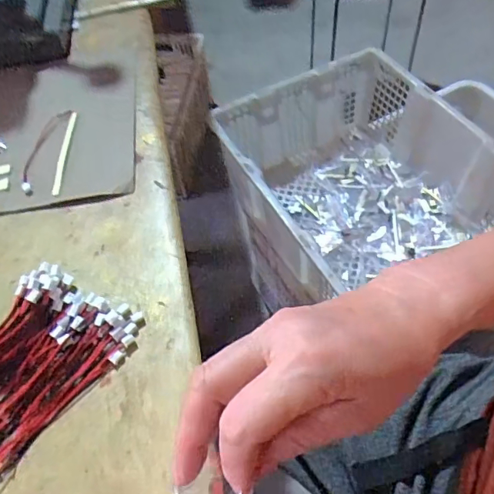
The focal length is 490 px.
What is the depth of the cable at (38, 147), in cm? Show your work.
Edges: (72, 110), (52, 196)
Physical size ≈ 7.8 cm
Size in the image = √((72 − 52)² + (196 − 110)²) = 88 px
Depth = focal length × physical size / size in the image = 490 × 7.8 / 88 = 43.4 cm
